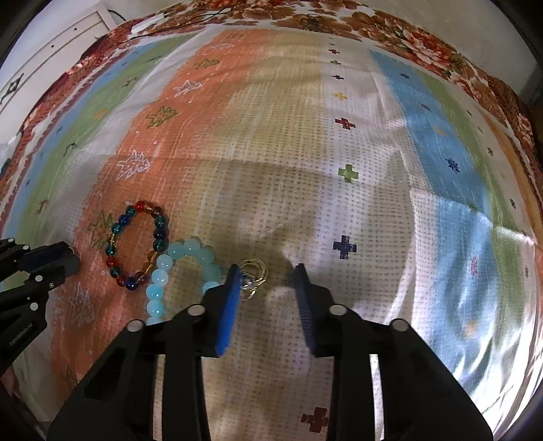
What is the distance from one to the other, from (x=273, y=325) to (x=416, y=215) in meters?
0.130

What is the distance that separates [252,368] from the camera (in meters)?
0.099

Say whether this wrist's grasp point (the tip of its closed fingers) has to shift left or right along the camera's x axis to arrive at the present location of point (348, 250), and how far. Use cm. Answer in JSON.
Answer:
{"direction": "right", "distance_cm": 4.8}

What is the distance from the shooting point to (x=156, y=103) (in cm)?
19.7

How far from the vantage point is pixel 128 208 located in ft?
0.457

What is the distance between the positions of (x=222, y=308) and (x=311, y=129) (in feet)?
0.517

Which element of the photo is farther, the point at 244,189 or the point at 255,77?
the point at 255,77

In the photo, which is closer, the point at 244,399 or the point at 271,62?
the point at 244,399

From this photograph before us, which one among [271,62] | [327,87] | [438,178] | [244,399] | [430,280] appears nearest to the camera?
[244,399]

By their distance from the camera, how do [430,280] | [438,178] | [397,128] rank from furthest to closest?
[397,128] → [438,178] → [430,280]

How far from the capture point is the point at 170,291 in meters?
0.117

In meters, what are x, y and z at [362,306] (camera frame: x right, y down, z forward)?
(0.055, 0.051, 0.111)

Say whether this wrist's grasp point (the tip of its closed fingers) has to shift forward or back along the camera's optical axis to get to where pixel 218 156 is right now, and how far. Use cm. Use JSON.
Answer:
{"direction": "forward", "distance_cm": 2.8}

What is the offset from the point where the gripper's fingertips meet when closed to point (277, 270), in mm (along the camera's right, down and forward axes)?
(3, -8, -7)

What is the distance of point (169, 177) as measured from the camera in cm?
15.2

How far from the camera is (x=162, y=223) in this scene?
136 mm

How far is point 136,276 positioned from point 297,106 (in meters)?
0.203

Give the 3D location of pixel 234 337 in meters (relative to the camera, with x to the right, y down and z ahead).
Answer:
(-0.021, 0.067, 0.107)

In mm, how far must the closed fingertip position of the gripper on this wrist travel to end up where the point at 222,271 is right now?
32

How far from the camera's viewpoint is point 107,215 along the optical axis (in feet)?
0.452

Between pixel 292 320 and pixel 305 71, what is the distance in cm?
27.9

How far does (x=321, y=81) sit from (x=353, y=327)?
25.5cm

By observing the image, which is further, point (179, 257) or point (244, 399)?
point (179, 257)

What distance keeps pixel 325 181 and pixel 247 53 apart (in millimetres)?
266

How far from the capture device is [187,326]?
0.208 feet

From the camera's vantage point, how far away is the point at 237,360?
101 millimetres

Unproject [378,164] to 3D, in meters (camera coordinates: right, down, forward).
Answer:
(0.089, -0.048, 0.152)
